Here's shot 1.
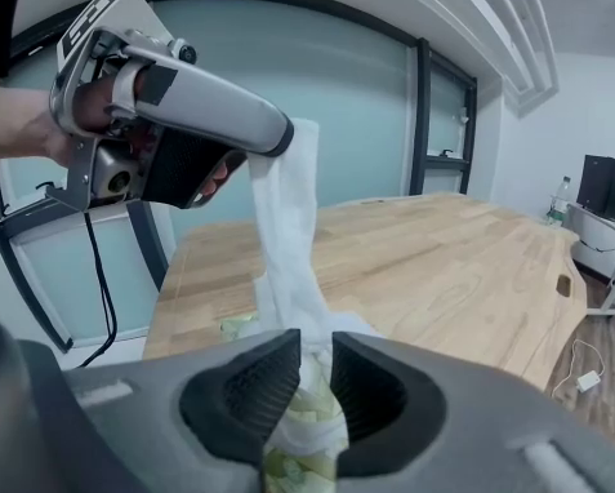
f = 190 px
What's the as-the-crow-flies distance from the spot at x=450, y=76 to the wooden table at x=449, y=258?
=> 1938 mm
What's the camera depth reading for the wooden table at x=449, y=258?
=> 357 mm
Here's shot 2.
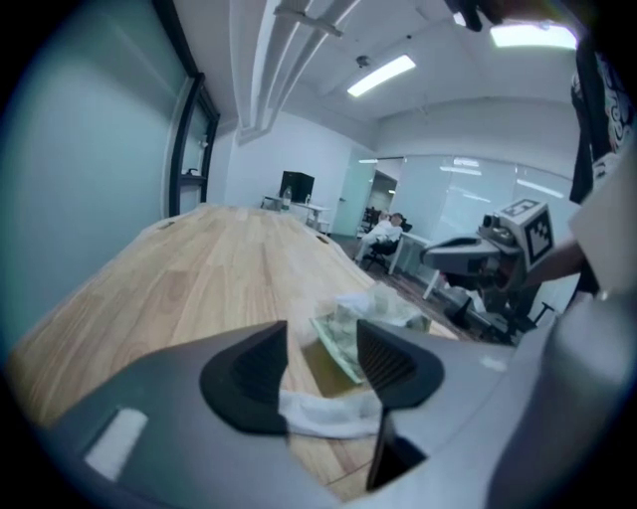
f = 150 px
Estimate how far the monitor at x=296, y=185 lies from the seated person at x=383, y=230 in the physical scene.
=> 1675 mm
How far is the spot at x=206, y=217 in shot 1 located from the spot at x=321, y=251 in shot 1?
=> 734 mm
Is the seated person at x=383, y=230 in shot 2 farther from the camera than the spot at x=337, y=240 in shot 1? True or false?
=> true
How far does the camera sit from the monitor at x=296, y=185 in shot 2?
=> 2357 mm
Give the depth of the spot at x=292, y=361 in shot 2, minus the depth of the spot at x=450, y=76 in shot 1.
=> -950 mm
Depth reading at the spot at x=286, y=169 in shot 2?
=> 2964 mm
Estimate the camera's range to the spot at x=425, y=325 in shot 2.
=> 191 mm
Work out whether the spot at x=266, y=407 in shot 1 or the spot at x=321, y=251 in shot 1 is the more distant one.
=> the spot at x=321, y=251 in shot 1
